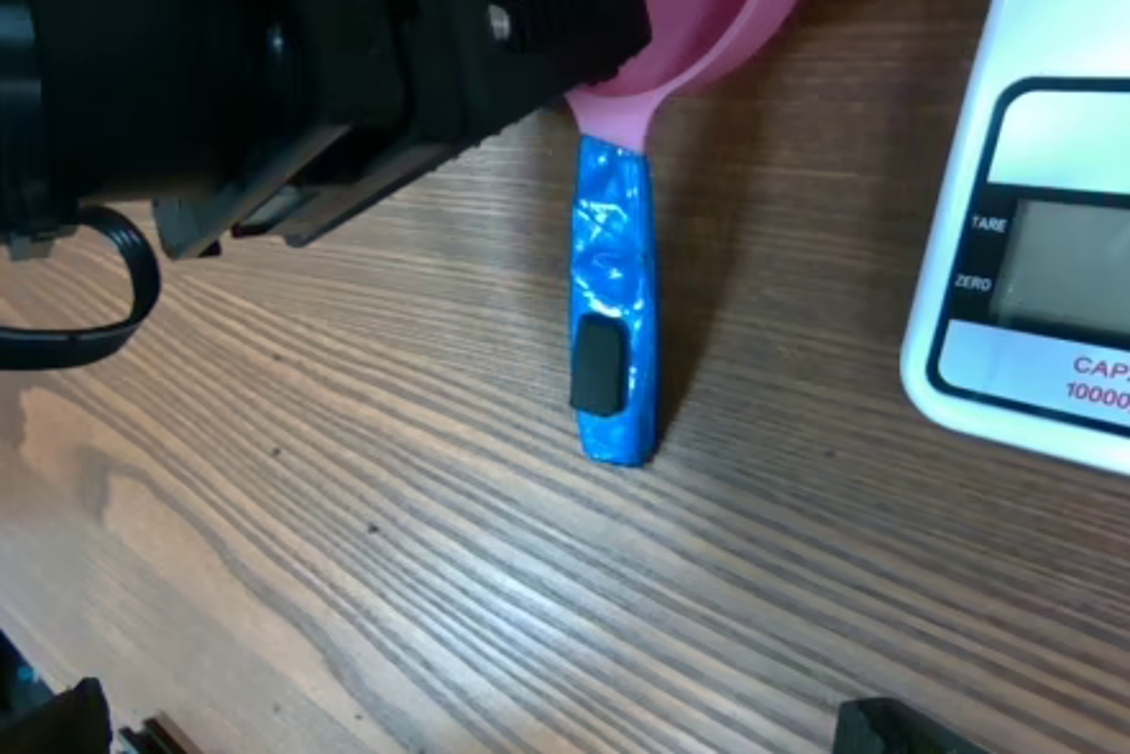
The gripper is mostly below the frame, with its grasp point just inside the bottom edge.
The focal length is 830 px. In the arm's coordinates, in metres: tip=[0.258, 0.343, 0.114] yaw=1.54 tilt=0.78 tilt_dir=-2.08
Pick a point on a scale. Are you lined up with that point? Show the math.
Scale: at (1108, 338)
Where the gripper would land if lowered straight down: (844, 545)
Offset right in the picture: about 0.047 m
Offset up in the picture: about 0.046 m
Picture right, in the arm's axes = (cos(yaw), sin(yaw)) = (cos(1.54), sin(1.54)) = (0.031, 1.000)
Picture up, in the arm's axes = (-sin(yaw), cos(yaw)) = (-1.000, 0.031)
Move = offset right * picture right + offset up * picture up = 0.047 * (0.031, 1.000) + 0.046 * (-1.000, 0.031) = (-0.045, 0.048) m
New position = tip + move = (0.258, 0.343) + (-0.045, 0.048) = (0.213, 0.391) m
Length of the move = sqrt((-0.045)^2 + 0.048^2) = 0.066 m
Lined up (within 0.02 m)? 0.066 >= 0.02, so no
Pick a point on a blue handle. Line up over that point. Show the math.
Blue handle: at (612, 356)
Where the gripper would land if lowered straight down: (844, 545)
Offset right in the picture: about -0.051 m
Offset up in the picture: about 0.042 m
Picture right, in the arm's axes = (cos(yaw), sin(yaw)) = (cos(1.54), sin(1.54)) = (0.031, 1.000)
Picture up, in the arm's axes = (-sin(yaw), cos(yaw)) = (-1.000, 0.031)
Move = offset right * picture right + offset up * picture up = -0.051 * (0.031, 1.000) + 0.042 * (-1.000, 0.031) = (-0.044, -0.050) m
New position = tip + move = (0.258, 0.343) + (-0.044, -0.050) = (0.214, 0.293) m
Length of the move = sqrt((-0.044)^2 + (-0.050)^2) = 0.067 m
Lined up already (within 0.02 m)? 0.067 >= 0.02, so no
